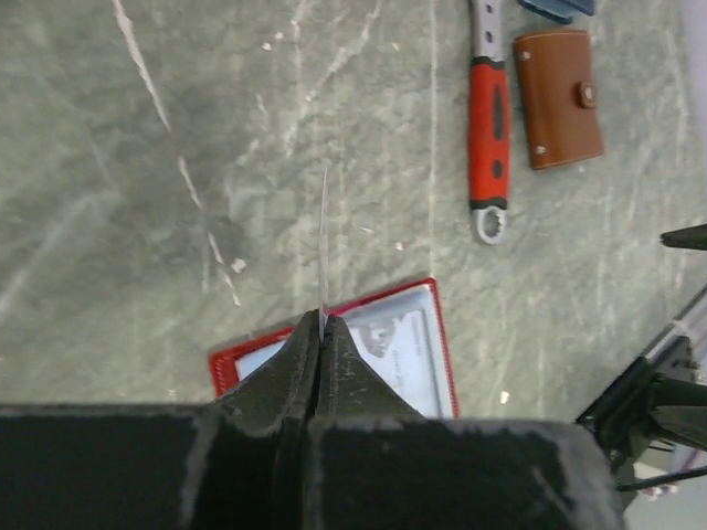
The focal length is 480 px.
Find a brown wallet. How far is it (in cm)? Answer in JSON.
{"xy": [551, 50], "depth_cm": 36.9}
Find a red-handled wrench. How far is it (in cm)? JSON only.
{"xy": [489, 107], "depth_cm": 33.9}
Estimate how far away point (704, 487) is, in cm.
59.5
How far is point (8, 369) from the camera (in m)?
0.202
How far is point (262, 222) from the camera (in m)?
0.264
